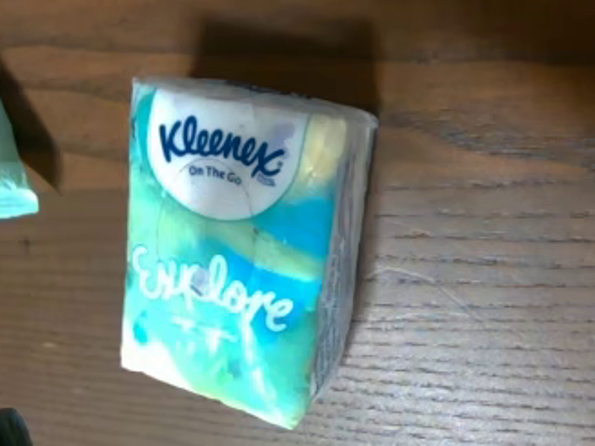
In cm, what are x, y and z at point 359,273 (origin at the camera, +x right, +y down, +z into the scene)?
(1.6, 1.3, 15.1)

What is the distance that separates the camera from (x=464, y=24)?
0.128 meters

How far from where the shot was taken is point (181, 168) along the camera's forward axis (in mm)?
128

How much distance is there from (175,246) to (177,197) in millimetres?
11

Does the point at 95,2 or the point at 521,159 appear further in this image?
the point at 95,2

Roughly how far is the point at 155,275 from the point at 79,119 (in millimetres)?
63

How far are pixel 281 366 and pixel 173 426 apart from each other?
7.3 cm

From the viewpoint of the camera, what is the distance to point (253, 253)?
0.125 m

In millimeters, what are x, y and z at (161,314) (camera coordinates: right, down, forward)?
(-32, 21, 139)

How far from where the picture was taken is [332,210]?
12.2 cm

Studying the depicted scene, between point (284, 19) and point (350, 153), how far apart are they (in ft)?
0.139

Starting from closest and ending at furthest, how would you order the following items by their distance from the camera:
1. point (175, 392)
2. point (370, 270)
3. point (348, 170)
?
1. point (348, 170)
2. point (370, 270)
3. point (175, 392)

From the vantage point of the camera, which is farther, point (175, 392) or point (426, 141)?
point (175, 392)

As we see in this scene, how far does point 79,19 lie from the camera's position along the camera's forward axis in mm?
164

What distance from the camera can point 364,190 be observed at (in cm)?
14.1

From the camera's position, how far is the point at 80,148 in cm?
17.5

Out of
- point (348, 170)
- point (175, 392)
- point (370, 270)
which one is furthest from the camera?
point (175, 392)

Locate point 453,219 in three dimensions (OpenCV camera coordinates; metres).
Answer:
(0.037, -0.001, 0.138)

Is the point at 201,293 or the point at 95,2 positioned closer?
the point at 201,293

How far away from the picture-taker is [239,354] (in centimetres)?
13.3

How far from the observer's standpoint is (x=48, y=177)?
0.182 m

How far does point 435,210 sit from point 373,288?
2.6 cm

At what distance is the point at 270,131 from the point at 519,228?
0.061 metres
